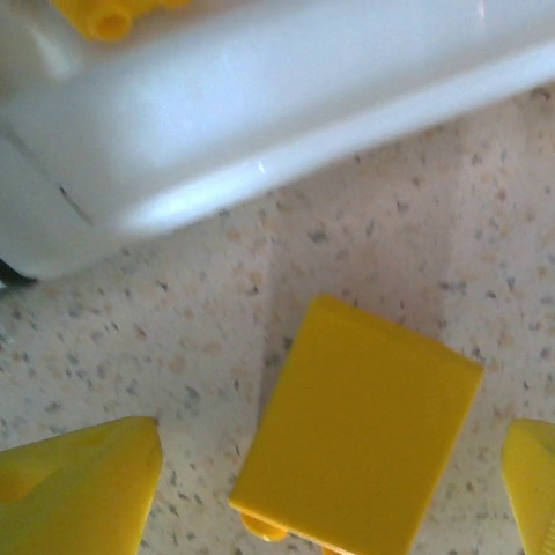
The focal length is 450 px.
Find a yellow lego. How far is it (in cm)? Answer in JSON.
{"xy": [365, 413], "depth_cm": 7.5}
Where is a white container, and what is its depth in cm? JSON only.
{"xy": [94, 149], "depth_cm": 6.6}
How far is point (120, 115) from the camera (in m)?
0.06
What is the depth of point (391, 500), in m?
0.07
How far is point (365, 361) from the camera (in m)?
0.07
